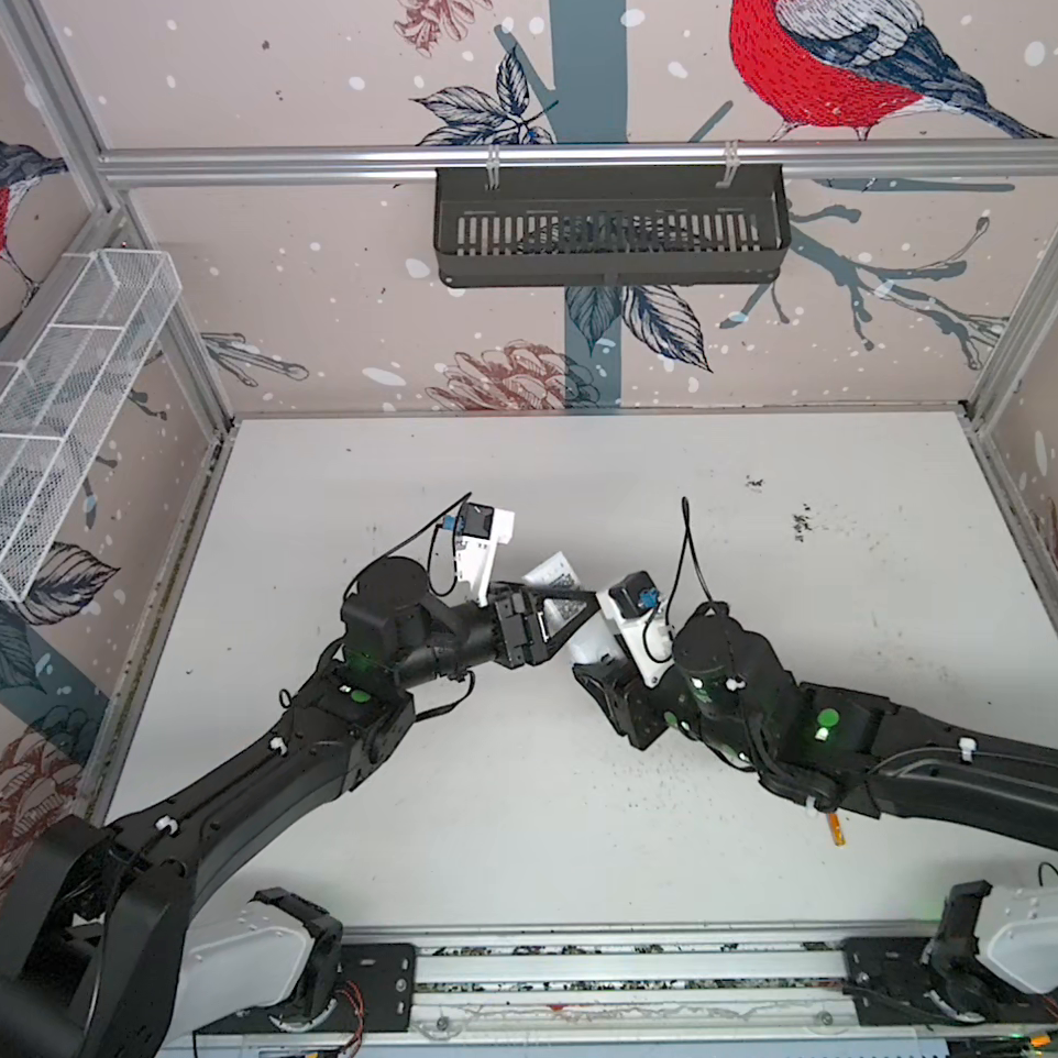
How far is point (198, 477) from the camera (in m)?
1.25
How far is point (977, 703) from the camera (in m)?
0.93
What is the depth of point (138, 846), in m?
0.45
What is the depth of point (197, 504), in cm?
122.2
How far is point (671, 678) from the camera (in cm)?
67.7
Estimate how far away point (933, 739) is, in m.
0.54
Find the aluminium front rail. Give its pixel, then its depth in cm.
(532, 990), 76.1 cm
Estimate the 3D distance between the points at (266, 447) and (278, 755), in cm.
76.9
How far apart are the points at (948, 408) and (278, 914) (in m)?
1.15
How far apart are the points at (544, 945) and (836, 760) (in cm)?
40.1
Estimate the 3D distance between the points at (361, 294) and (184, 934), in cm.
87.2
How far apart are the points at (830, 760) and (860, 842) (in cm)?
34.7
